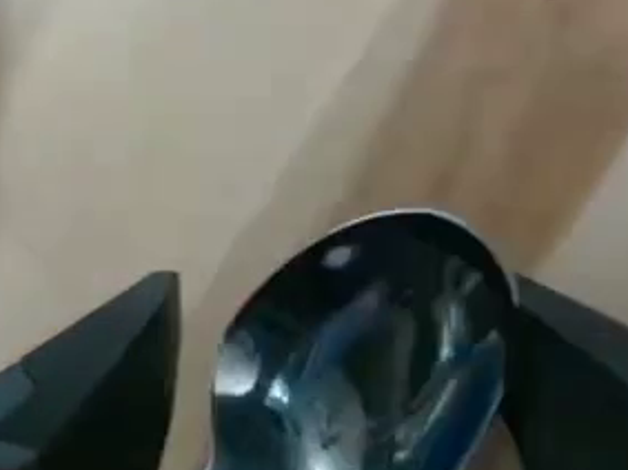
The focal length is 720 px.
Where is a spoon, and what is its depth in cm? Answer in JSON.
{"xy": [365, 364], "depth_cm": 10.2}
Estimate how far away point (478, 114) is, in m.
0.12
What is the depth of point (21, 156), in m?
0.15
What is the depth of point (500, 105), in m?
0.12
